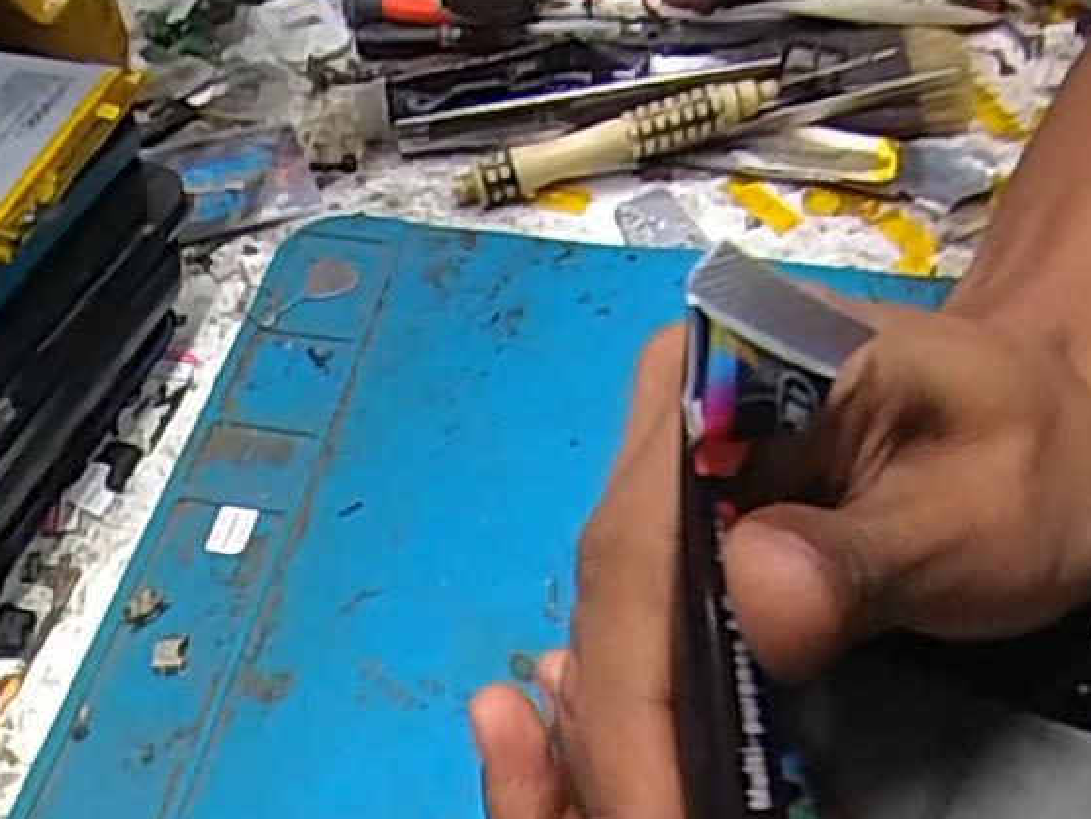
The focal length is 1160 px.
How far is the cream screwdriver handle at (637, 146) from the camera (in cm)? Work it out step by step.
Endpoints: (456, 197), (781, 90)
Real span ≈ 9.7 cm
Span in pixels = √((781 - 456)² + (197 - 90)²) = 342 px
Distance from the camera = focal length · real span / span in pixels = 1160 · 9.7 / 342 = 32.9 cm
